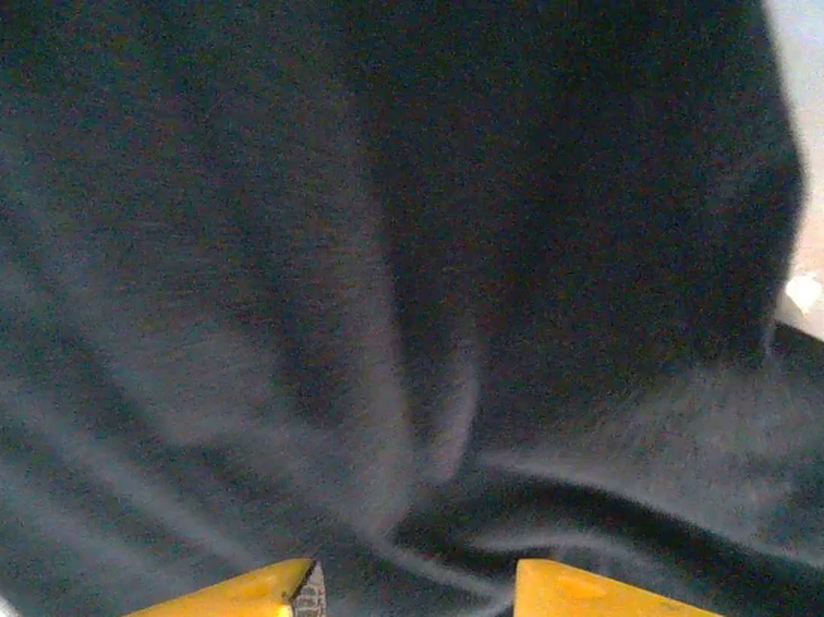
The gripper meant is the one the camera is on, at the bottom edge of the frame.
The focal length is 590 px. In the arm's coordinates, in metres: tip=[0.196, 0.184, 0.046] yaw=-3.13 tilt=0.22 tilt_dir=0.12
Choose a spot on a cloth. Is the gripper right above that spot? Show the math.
Cloth: pixel (387, 300)
Going straight down, the gripper lands at: (456, 446)
Offset right in the image ≈ -0.015 m
Offset up in the image ≈ 0.033 m
Image right, in the arm's axes = (cos(yaw), sin(yaw)) = (cos(-3.13), sin(-3.13)) = (-1.000, -0.012)
Image up, in the arm's axes = (-sin(yaw), cos(yaw)) = (0.012, -1.000)
Move = offset right × image right + offset up × image up = -0.015 × (-1.000, -0.012) + 0.033 × (0.012, -1.000) = (0.015, -0.033) m
New position = tip + move = (0.196, 0.184) + (0.015, -0.033) = (0.211, 0.151) m
Distance to move = √(0.015² + (-0.033)²) = 0.036 m
Lined up (within 0.02 m)? 0.036 ≥ 0.02, so no
